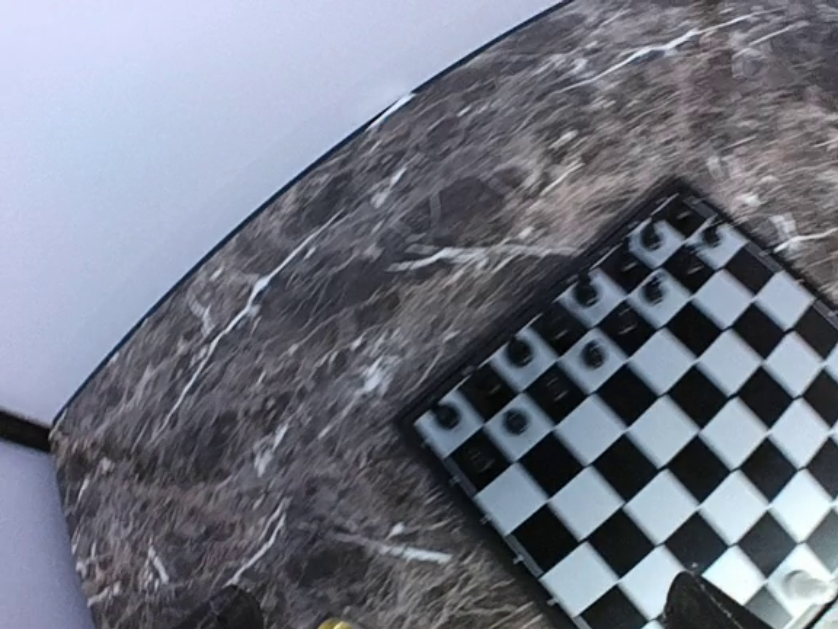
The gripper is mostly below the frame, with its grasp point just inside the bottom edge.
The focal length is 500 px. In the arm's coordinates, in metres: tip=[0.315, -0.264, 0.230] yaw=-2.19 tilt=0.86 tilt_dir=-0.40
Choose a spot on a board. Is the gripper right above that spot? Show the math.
Board: at (677, 411)
Spot straight below the gripper: (548, 574)
Gap right in the picture ≈ 0.085 m
Gap up in the picture ≈ 0.090 m
Picture right, in the arm's axes = (cos(yaw), sin(yaw)) = (cos(-2.19), sin(-2.19)) = (-0.580, -0.814)
Picture up, in the arm's axes = (-sin(yaw), cos(yaw)) = (0.814, -0.580)
Move = gap right × picture right + gap up × picture up = 0.085 × (-0.580, -0.814) + 0.090 × (0.814, -0.580) = (0.024, -0.121) m
New position = tip + move = (0.315, -0.264) + (0.024, -0.121) = (0.339, -0.385) m
Length of the move = √(0.024² + (-0.121)²) = 0.123 m
Lined up (within 0.02 m)? 0.123 ≥ 0.02, so no
